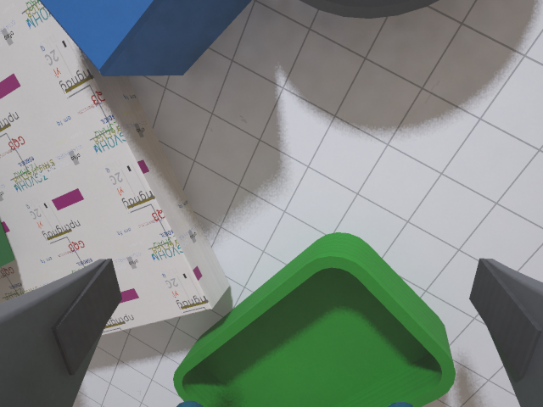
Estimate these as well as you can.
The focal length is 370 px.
the box at (x=62, y=168) distance from the tray at (x=323, y=338) - 0.145 m
the box at (x=62, y=168) camera distance - 0.167 m
depth reading for point (x=398, y=146) - 0.144 m
depth reading for the tray at (x=323, y=338) - 0.181 m
camera depth of point (x=450, y=208) - 0.146 m
